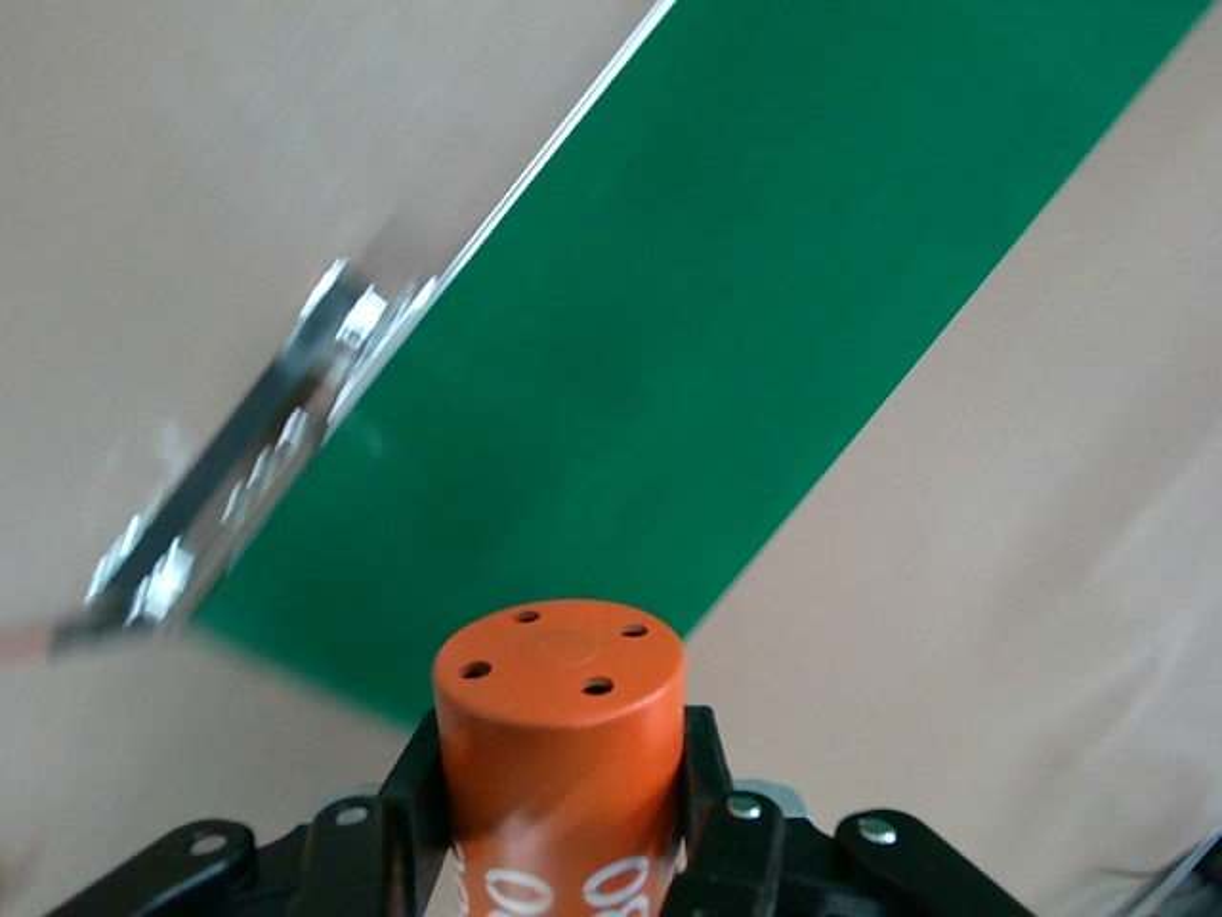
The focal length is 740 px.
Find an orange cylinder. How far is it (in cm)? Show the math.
Location: (558, 692)
Edges: (442, 758), (680, 758)
Size in pixels = 680 - 442 = 238 px
True size: about 4.1 cm
Distance from the camera = focal length * true size / size in pixels = 740 * 4.1 / 238 = 12.7 cm
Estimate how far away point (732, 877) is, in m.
0.09
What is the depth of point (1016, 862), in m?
0.51
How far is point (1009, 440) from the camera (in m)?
0.39
